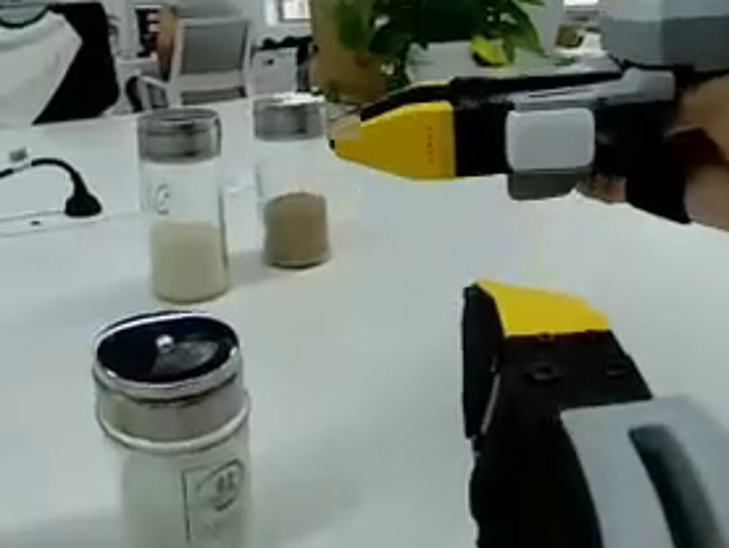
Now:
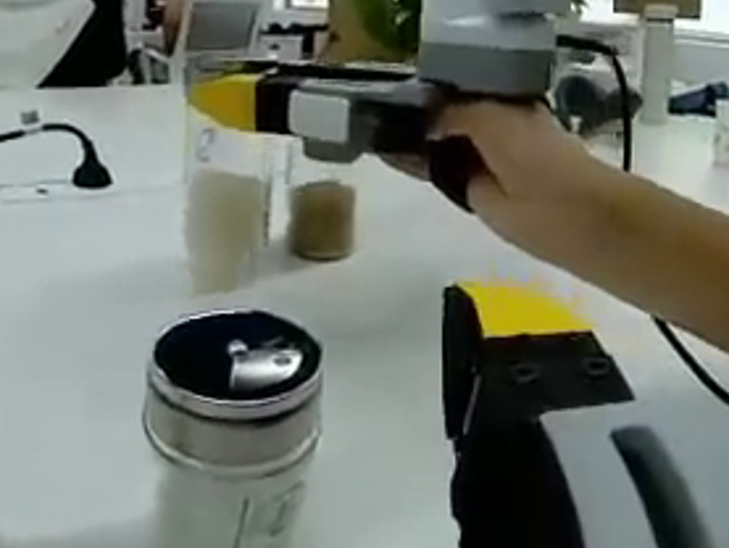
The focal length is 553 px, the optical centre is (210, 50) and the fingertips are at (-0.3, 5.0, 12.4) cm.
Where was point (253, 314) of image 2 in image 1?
[185, 315]
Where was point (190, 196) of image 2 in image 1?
[162, 217]
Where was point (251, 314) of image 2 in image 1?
[183, 315]
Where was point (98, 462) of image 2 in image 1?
[81, 459]
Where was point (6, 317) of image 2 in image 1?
[0, 337]
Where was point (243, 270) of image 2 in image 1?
[219, 281]
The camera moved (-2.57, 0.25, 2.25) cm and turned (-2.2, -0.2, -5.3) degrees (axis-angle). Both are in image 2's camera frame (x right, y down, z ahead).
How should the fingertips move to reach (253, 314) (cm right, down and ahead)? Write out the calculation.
Same point in image 1: (185, 315)
Lens distortion: too large to triangulate
Depth by eye ≈ 13.6 cm
Right of the camera ≈ 1.2 cm
Down from the camera ≈ 7.1 cm
Offset = (right, down, depth) − fingertips = (1.2, 7.1, 13.6) − (-0.3, 5.0, 12.4) = (1.5, 2.1, 1.2) cm
Between the fingers? no
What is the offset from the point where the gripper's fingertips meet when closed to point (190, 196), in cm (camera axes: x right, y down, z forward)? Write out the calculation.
Same point in image 1: (162, 217)
Lens distortion: small
With the camera's turn undone = (162, 217) rotated by (2.2, 0.2, 5.3) degrees = (150, 189)
Shift in x = 150 − 190 = -40 px
Pixels from centre = 150 − 210 = -60 px
Depth = (focal length × move right − pixels from centre × move ahead) / shift = (553 × (-2.57) − (-60) × 2.25) / (-40) = (-1421.21 − (-135)) / (-40) = -1286.21 / (-40) = 32.2 cm
Right of the camera ≈ -1.2 cm
Down from the camera ≈ 8.7 cm
Offset = (right, down, depth) − fingertips = (-1.2, 8.7, 32.2) − (-0.3, 5.0, 12.4) = (-0.9, 3.7, 19.8) cm
Between the fingers? no
